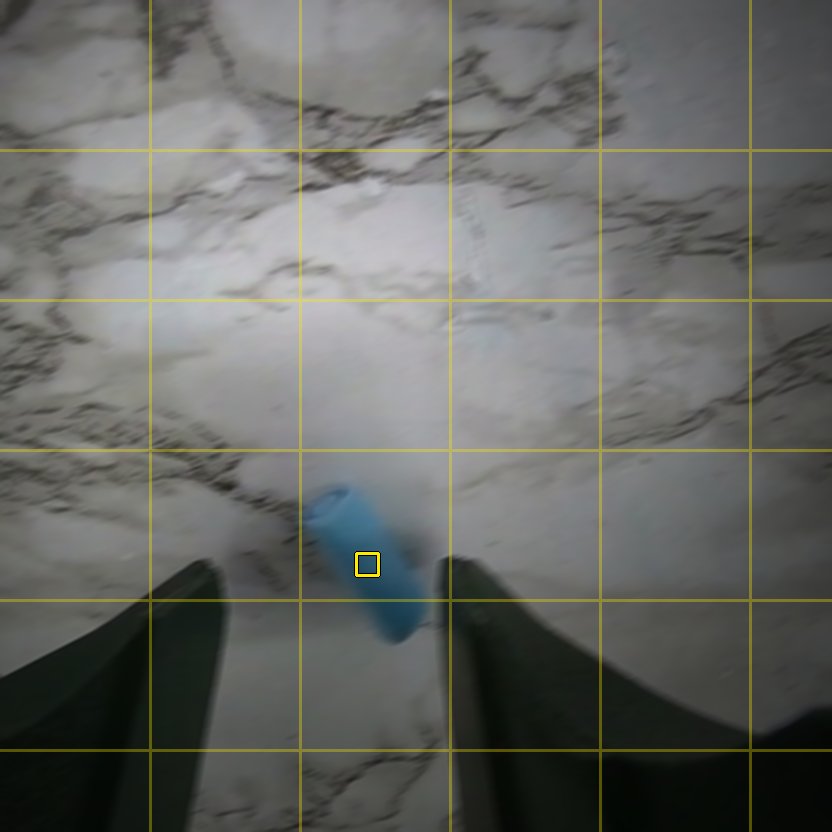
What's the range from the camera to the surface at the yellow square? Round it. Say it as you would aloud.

fifteen centimetres

